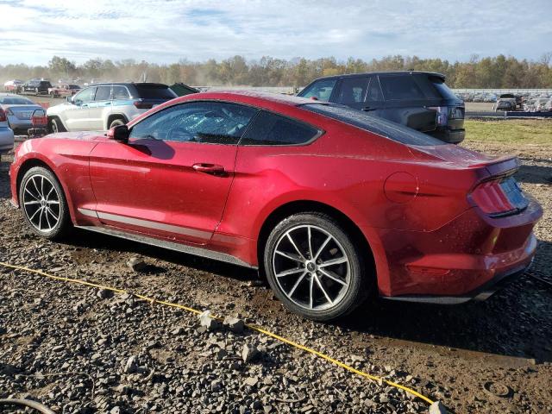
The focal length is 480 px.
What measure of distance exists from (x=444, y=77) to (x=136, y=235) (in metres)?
6.61

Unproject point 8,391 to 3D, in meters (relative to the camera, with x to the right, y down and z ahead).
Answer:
(-1.34, 0.92, 2.40)

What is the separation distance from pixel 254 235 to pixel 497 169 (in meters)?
1.64

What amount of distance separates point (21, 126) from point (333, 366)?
48.2 feet

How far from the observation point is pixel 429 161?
293 centimetres

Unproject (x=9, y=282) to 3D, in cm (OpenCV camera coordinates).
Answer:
(-208, 59, 372)

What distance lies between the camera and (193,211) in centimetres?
366

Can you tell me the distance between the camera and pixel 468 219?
8.99 feet

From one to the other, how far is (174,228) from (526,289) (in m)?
2.85

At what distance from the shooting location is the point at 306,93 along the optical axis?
9086 millimetres

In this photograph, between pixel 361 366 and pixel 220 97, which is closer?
pixel 361 366

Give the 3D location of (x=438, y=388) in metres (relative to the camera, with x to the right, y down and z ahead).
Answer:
(0.87, 0.97, 2.55)

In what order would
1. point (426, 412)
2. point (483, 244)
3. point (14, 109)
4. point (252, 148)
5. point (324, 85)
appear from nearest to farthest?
1. point (426, 412)
2. point (483, 244)
3. point (252, 148)
4. point (324, 85)
5. point (14, 109)

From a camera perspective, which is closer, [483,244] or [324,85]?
[483,244]

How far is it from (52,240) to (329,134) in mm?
3035

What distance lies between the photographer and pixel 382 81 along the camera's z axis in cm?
832

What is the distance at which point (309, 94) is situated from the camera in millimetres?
9133

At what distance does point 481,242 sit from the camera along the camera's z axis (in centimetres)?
277

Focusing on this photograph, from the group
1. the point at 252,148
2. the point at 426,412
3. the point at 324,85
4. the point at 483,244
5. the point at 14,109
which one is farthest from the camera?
the point at 14,109

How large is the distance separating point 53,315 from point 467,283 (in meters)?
2.67

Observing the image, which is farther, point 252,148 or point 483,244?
point 252,148

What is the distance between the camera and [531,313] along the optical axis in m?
3.44

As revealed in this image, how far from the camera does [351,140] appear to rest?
3174 millimetres
